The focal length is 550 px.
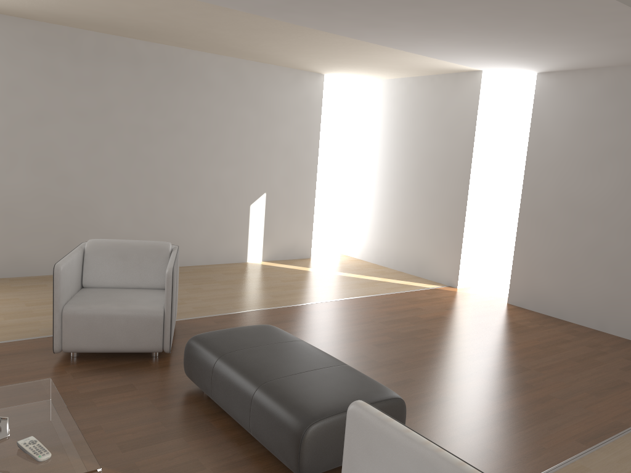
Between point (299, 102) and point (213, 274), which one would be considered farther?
point (299, 102)

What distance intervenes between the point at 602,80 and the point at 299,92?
12.0 feet

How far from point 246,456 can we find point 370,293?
3.59 meters

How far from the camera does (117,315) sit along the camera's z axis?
3.65m

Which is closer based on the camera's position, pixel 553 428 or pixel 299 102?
pixel 553 428

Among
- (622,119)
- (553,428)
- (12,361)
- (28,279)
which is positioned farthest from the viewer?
(28,279)

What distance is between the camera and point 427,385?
3.69 meters

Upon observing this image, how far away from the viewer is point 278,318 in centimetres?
493

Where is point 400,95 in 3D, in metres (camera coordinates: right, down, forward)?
(1.14, -1.90, 7.37)

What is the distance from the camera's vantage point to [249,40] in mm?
5590

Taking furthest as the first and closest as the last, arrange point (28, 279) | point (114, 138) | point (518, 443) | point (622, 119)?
point (114, 138)
point (28, 279)
point (622, 119)
point (518, 443)

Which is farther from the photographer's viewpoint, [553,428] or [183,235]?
[183,235]

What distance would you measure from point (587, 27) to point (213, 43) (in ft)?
12.1

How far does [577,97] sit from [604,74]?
309 millimetres

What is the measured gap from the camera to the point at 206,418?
3.03m

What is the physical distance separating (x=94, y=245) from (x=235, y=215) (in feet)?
9.81

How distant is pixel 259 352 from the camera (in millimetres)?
3114

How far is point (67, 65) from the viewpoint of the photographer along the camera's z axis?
18.5ft

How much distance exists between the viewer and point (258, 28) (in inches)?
197

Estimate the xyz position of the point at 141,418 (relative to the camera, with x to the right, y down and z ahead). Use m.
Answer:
(-0.95, 0.99, 2.97)

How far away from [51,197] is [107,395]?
3274mm

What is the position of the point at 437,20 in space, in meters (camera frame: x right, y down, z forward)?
(0.88, -1.56, 3.94)

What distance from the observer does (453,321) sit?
207 inches
